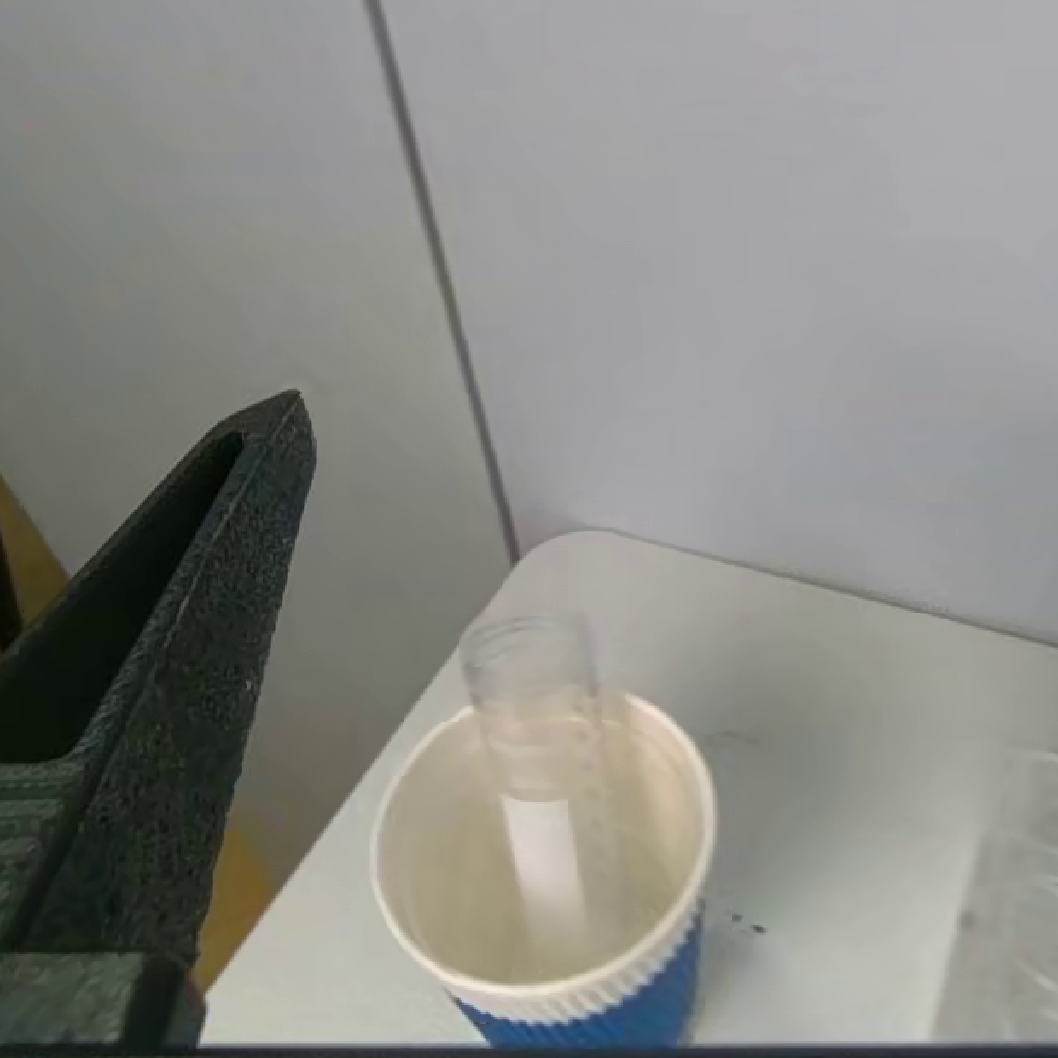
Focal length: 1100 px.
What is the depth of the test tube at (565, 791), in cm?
28.0
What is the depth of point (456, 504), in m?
0.511
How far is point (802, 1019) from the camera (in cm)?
32.3
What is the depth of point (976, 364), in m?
0.337
